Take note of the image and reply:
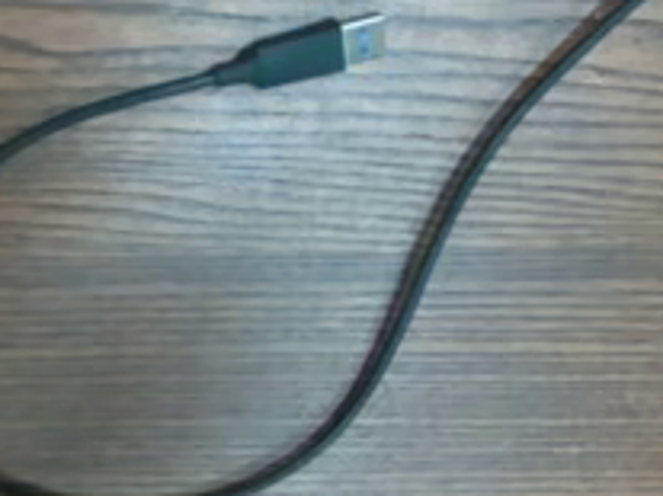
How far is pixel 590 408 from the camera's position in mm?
332

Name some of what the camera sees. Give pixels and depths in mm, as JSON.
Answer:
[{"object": "plug", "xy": [328, 46], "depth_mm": 298}]

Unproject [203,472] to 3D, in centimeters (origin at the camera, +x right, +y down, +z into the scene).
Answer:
(-3.9, 6.8, 31.0)

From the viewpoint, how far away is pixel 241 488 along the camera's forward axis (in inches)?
12.29

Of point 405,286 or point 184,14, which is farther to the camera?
point 405,286

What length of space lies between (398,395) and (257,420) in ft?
0.143

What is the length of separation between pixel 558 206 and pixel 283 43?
96 mm

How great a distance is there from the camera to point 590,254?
1.070 ft

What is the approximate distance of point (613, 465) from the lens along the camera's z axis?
33.5 cm

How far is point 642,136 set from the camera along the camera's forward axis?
0.325m

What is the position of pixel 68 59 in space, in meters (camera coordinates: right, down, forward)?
(-0.074, -0.053, 0.290)

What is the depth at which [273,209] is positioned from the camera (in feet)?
1.004

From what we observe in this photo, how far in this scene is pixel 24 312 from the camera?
0.295 metres

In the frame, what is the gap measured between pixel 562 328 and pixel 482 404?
1.32 inches

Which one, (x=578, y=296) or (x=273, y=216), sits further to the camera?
(x=578, y=296)

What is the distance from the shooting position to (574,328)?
12.90 inches

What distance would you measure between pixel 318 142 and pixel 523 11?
0.070 m
